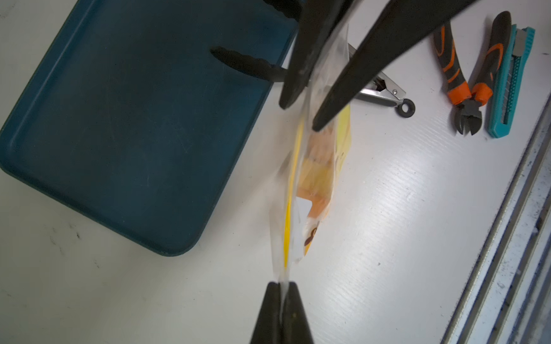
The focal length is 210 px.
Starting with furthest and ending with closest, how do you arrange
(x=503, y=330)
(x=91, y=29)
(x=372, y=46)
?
1. (x=91, y=29)
2. (x=503, y=330)
3. (x=372, y=46)

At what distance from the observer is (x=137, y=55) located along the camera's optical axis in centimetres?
27.9

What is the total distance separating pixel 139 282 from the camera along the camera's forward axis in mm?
253

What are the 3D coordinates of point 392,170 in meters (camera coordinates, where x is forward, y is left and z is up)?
(0.260, -0.146, 0.002)

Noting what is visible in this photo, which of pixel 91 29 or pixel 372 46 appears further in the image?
pixel 91 29

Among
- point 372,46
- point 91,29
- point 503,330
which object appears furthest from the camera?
point 91,29

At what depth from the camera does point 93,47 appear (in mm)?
282

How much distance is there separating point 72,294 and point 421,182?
17.06 inches

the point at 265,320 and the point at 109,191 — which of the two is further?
the point at 109,191

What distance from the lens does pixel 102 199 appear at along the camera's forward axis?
26.1 cm

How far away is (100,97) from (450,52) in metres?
0.439

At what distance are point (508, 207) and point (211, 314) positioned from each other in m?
0.377

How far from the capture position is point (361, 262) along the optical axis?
24.9cm

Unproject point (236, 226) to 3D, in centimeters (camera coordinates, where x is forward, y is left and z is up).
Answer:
(25.6, 4.7, -6.1)

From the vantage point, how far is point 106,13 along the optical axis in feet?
0.944

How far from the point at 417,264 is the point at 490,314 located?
3.82 inches

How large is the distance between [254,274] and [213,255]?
0.052 m

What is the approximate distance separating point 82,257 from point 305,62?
1.066ft

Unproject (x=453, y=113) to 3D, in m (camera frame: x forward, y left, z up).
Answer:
(0.266, -0.230, 0.070)

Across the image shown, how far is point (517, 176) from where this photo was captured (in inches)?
10.04

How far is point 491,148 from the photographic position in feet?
0.852

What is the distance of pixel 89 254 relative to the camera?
25.8cm
